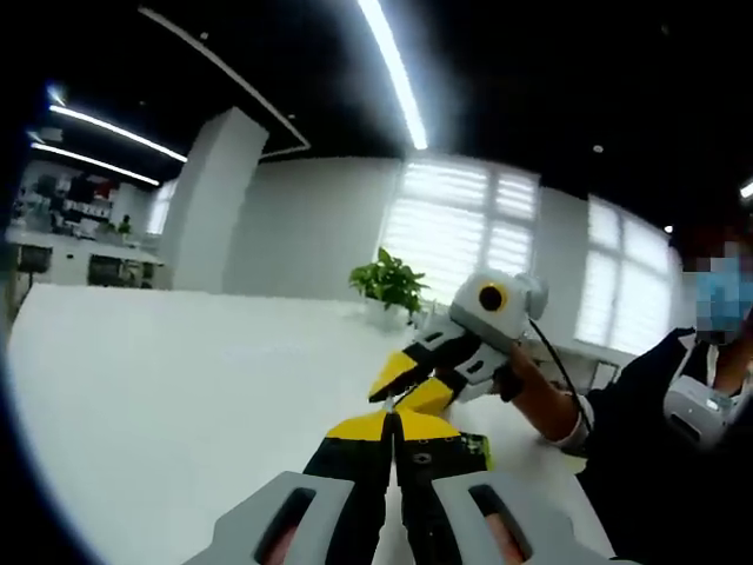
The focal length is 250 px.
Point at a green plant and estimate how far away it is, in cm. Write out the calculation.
Position in the image: (388, 281)
Opposite edges: (363, 266), (419, 300)
Size in pixels = √((419 − 363)² + (300 − 266)²) = 66 px
Physical size ≈ 32.1 cm
Depth = focal length × physical size / size in pixels = 250 × 32.1 / 66 = 121.6 cm
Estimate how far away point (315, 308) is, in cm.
125.7
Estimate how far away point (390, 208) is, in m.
2.679
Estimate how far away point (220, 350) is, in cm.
39.1
